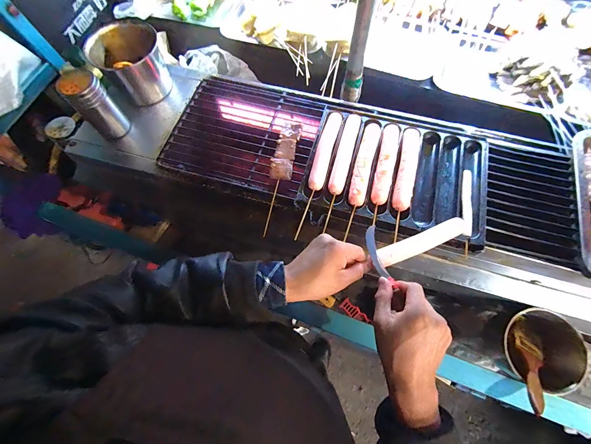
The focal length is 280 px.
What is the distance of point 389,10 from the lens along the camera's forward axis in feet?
2.274

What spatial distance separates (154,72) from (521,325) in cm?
88.2

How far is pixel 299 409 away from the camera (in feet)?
0.870

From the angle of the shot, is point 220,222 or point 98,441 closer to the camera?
point 98,441

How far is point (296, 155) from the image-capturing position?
1.764ft

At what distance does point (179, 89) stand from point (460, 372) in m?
0.803

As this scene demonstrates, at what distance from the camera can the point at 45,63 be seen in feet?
2.036

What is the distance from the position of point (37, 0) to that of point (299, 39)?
53.4cm

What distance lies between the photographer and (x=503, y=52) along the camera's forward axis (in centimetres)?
63.9

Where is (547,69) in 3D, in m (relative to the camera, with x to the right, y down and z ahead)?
(0.494, -0.299, 0.557)

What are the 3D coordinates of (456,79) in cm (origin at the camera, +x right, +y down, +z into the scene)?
(36.2, -31.9, 63.6)

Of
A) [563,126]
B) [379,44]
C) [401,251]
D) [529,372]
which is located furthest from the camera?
[379,44]

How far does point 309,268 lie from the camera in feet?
1.211

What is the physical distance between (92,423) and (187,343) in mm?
104

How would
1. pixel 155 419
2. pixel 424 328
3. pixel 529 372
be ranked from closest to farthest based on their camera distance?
pixel 155 419
pixel 424 328
pixel 529 372

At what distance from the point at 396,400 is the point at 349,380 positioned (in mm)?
1163

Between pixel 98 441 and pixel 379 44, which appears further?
pixel 379 44

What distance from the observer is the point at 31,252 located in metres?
1.601

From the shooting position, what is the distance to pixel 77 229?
2.871 ft

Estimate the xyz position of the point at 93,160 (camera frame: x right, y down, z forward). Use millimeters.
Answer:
(-422, -129, 594)

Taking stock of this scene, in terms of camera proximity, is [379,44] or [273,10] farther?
[273,10]

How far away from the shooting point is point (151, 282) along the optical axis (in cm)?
35.7

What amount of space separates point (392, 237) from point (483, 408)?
1.373 metres
